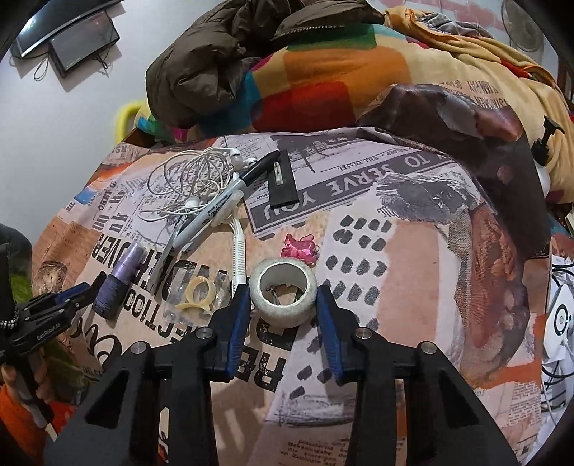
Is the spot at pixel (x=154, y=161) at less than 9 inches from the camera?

nope

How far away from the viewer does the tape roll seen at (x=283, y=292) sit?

5.7 inches

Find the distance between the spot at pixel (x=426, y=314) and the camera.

4.3 inches

